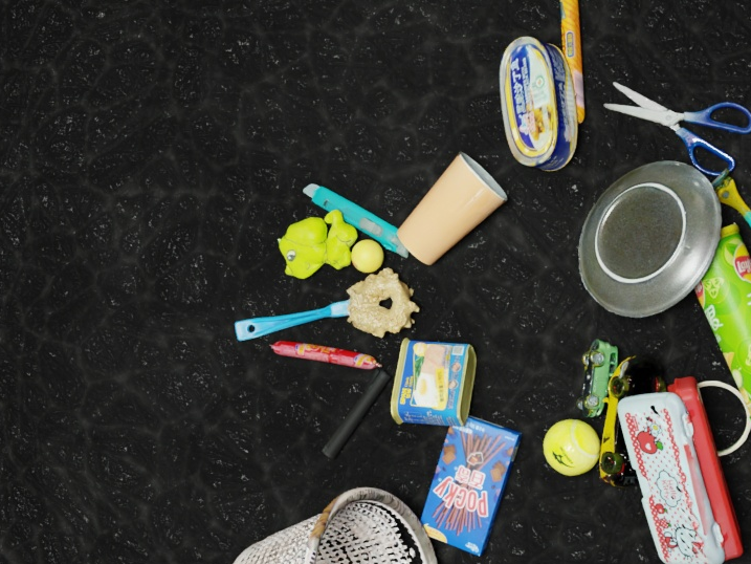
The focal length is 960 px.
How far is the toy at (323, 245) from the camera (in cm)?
120.9
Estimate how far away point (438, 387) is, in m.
1.12
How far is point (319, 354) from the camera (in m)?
1.21
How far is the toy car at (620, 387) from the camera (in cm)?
109.1
